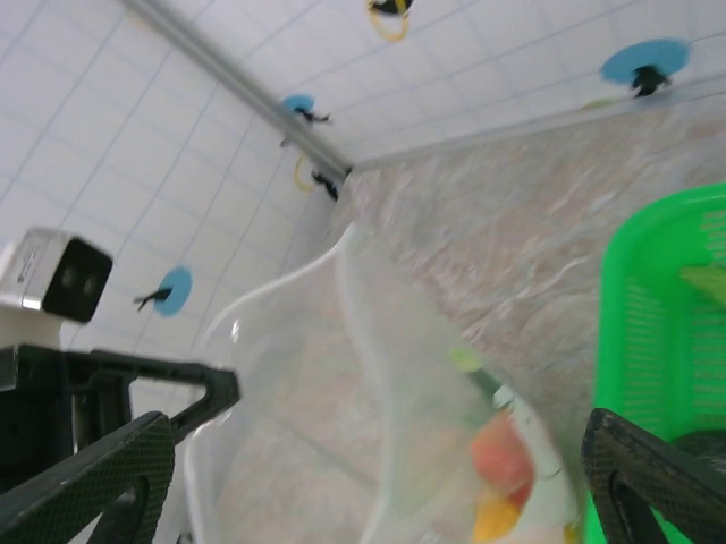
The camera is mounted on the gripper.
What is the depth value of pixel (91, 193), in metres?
0.637 m

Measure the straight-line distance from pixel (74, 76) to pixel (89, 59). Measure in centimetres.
3.4 cm

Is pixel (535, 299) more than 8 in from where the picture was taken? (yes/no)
yes

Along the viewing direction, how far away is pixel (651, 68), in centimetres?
51.6 cm

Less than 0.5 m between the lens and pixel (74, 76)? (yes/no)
no

